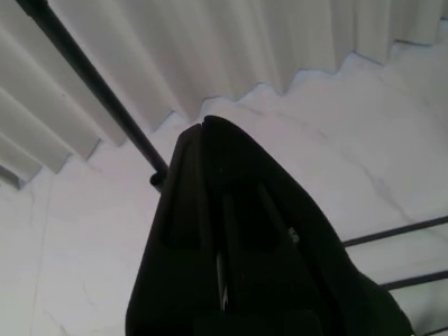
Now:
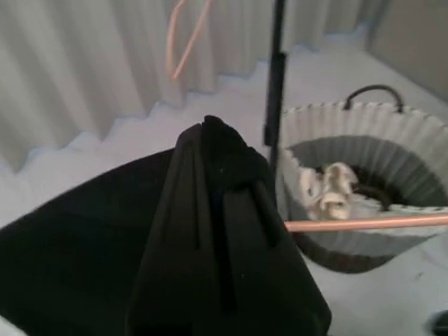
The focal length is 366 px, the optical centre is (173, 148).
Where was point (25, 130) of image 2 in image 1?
[203, 80]
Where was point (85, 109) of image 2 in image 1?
[271, 59]
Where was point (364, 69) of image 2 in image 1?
out of view
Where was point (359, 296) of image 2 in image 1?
out of view
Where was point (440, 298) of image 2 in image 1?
out of view
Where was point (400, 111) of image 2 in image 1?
out of view
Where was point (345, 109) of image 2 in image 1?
out of view
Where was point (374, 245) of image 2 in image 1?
out of view
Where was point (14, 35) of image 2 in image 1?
out of view
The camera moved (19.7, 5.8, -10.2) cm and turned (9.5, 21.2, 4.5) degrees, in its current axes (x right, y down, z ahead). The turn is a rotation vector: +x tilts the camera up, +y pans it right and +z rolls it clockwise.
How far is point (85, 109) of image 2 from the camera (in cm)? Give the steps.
In image 1: (271, 59)
Lens distortion: small
With the camera's turn undone = (271, 59) rotated by (-9.5, -21.2, -4.5) degrees = (128, 122)
Disparity in x = 128 - 85 = 43 px
Pixels from centre = 128 - 173 = -45 px
Depth = (focal length * move right - pixels from centre * move ahead) / disparity = (366 * 19.7 - (-45) * (-10.2)) / 43 = (7210.2 - 459) / 43 = 6751.2 / 43 = 157.0 cm
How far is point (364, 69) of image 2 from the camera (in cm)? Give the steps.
In image 1: out of view, so can't triangulate
Depth ~ 171.9 cm
